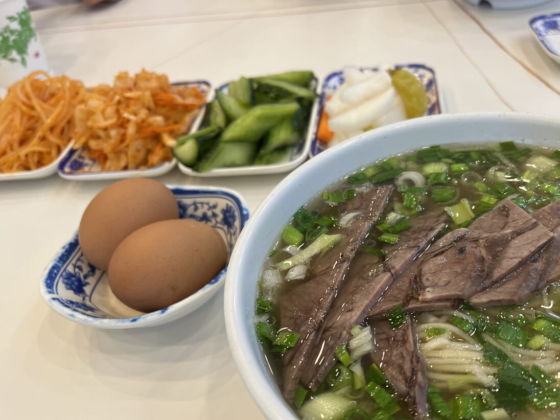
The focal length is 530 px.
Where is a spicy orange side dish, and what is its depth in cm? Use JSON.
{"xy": [135, 120], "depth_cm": 34.0}
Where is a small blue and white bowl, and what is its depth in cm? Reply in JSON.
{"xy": [92, 282], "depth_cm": 26.1}
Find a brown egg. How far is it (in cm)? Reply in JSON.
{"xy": [165, 263], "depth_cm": 23.4}
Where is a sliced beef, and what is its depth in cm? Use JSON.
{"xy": [324, 282], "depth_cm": 20.3}
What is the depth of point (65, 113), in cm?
36.6
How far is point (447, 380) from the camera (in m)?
0.179
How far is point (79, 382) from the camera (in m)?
0.228
